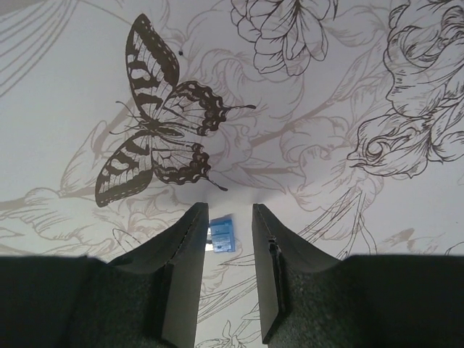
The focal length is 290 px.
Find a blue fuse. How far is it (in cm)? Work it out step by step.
Position in the image: (221, 228)
Edge pixels: (211, 236), (233, 234)
Apparent size = sqrt((233 - 211)^2 + (236 - 234)^2) = 22 px
Real size: about 1.2 cm
Depth = focal length * real size / apparent size = 290 * 1.2 / 22 = 15.8 cm
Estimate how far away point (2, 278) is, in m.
0.033
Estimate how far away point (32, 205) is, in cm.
13.9
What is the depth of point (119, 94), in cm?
13.0
